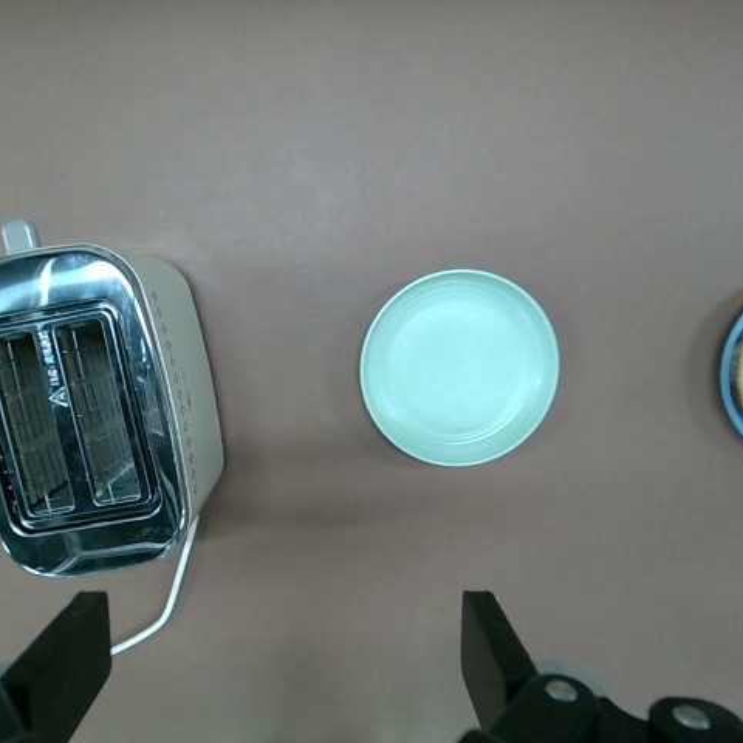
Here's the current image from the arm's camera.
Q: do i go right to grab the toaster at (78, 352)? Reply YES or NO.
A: NO
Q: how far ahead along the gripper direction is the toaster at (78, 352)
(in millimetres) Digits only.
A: 303
